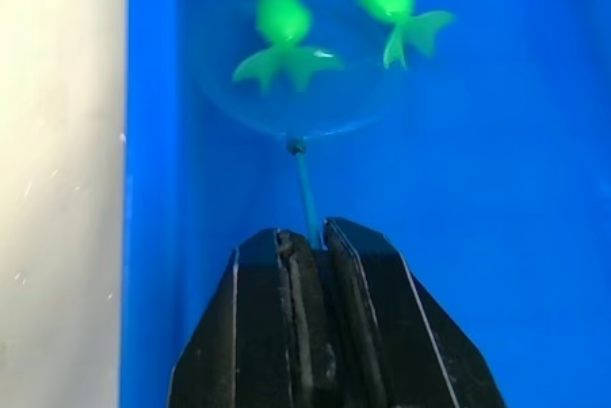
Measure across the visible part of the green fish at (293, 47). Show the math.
True span ≈ 2.9 cm
Edges: (263, 37), (342, 65)
Apparent span = sqrt((342 - 263)^2 + (65 - 37)^2) = 84 px
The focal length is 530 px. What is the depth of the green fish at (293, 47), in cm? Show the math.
Distance = focal length * true span / apparent span = 530 * 2.9 / 84 = 18.3 cm
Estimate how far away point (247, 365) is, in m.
0.060
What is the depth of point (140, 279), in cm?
9.6
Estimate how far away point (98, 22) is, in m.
0.192
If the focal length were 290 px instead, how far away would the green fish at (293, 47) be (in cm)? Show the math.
Distance = focal length * true span / apparent span = 290 * 2.9 / 84 = 10.0 cm
